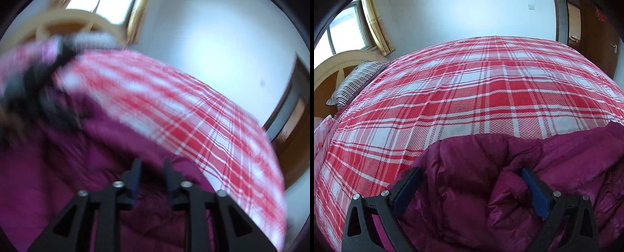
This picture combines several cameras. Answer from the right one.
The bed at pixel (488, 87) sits 0.206 metres from the camera.
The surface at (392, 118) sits 0.200 metres from the camera.
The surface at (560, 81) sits 0.188 metres from the camera.
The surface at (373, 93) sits 0.340 metres from the camera.
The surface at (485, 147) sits 0.094 metres from the camera.
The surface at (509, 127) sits 0.146 metres from the camera.
